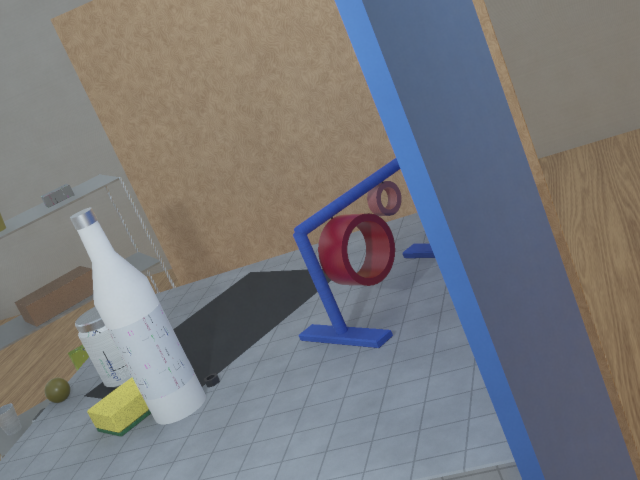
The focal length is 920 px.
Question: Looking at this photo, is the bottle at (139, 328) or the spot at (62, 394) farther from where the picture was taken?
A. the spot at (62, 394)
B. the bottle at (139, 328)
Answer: A.

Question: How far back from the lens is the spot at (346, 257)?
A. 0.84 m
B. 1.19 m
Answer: B.

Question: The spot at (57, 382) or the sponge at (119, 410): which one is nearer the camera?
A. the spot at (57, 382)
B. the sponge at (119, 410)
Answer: B.

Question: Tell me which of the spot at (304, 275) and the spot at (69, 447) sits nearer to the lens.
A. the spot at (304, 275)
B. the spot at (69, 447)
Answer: B.

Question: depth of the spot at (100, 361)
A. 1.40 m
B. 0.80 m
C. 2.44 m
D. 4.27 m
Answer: A.

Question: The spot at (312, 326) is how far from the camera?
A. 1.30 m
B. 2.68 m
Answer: A.

